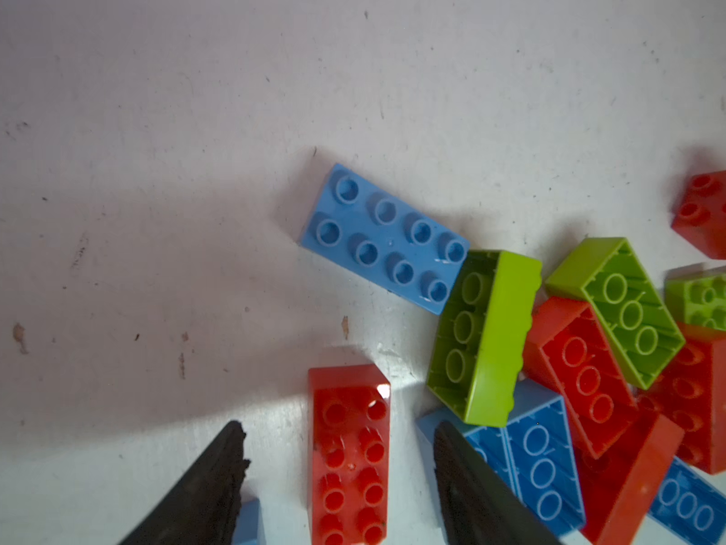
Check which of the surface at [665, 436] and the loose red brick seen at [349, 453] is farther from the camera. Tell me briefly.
That would be the surface at [665, 436].

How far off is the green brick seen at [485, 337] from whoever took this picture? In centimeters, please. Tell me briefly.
Approximately 12.2 centimeters.

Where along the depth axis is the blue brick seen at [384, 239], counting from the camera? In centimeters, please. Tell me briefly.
I'd say 12.1 centimeters.

